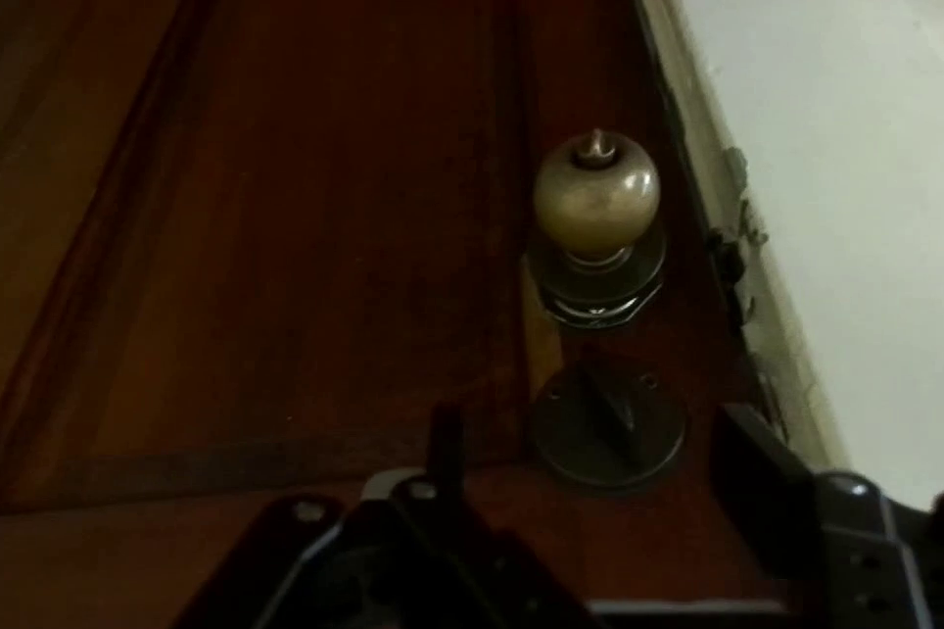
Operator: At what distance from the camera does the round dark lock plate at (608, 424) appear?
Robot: around 294 mm
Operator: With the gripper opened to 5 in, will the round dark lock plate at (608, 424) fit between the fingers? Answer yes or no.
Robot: yes
